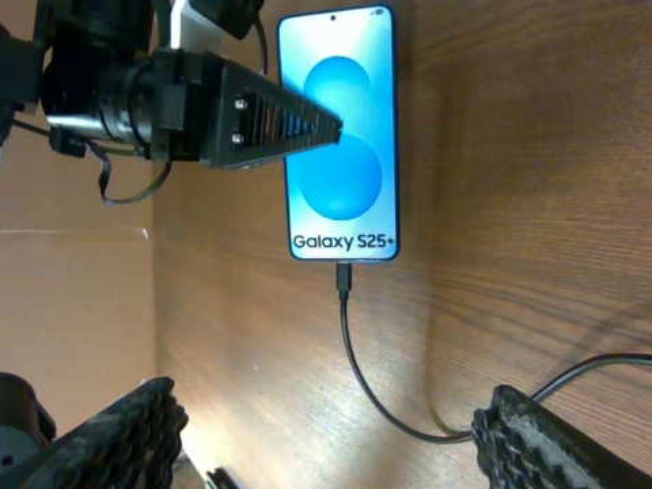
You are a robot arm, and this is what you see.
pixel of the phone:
x=348, y=136
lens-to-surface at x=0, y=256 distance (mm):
773
